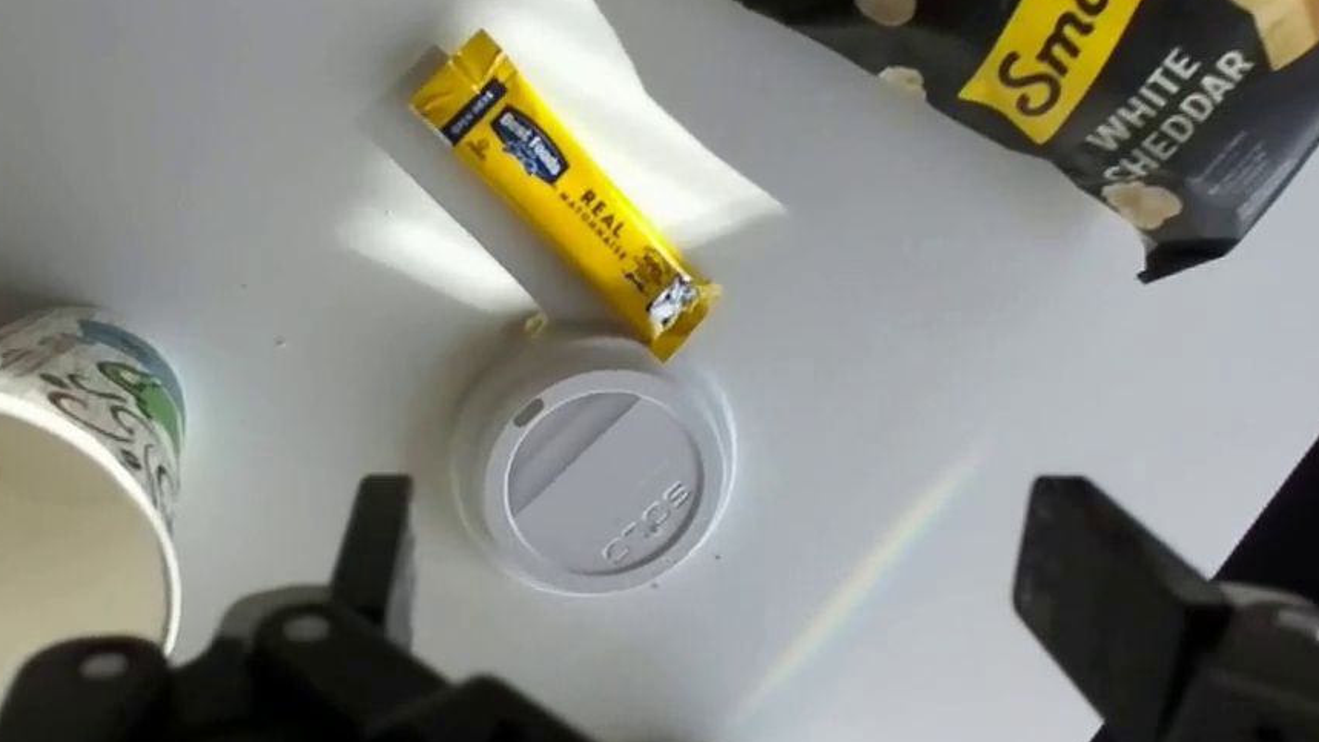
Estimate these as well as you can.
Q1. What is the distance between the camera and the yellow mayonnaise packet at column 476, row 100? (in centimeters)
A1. The depth is 31.1 cm.

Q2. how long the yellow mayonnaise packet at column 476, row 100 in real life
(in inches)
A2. 4.2 in.

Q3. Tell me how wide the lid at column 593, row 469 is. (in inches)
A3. 3.4 in wide.

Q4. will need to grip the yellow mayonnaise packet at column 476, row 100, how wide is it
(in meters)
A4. The yellow mayonnaise packet at column 476, row 100: about 0.025 m.

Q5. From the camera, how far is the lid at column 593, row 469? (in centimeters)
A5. The lid at column 593, row 469 sits about 35.6 cm away.

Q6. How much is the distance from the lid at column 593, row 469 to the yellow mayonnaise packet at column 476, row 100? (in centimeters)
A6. The distance is about 11.9 cm.

